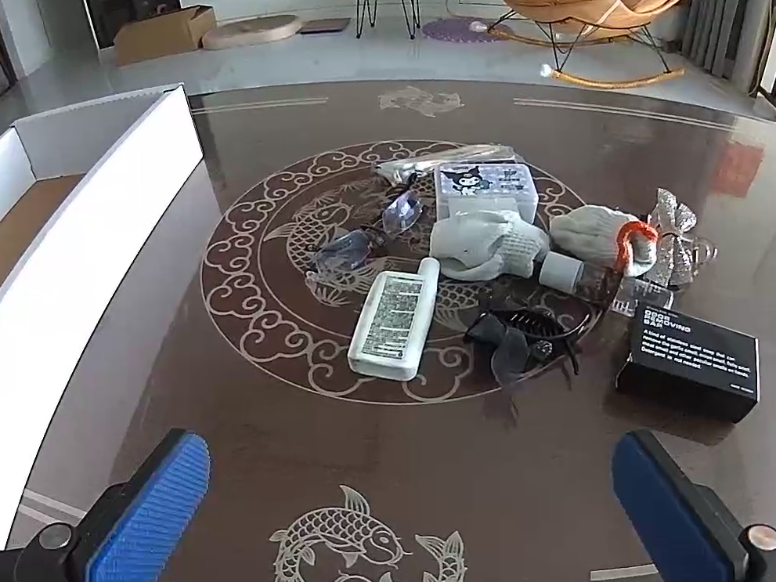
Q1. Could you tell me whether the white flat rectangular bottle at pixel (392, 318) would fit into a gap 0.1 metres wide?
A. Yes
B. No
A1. A.

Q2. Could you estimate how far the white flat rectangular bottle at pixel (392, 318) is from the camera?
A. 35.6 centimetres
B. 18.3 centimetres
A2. A.

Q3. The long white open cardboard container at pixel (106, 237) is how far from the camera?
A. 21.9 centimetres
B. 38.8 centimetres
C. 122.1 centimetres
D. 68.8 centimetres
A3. B.

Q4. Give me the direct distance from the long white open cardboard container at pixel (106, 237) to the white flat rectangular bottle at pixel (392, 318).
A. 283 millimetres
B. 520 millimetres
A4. A.

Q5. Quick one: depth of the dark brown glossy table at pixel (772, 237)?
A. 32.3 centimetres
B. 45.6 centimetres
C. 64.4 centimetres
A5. B.

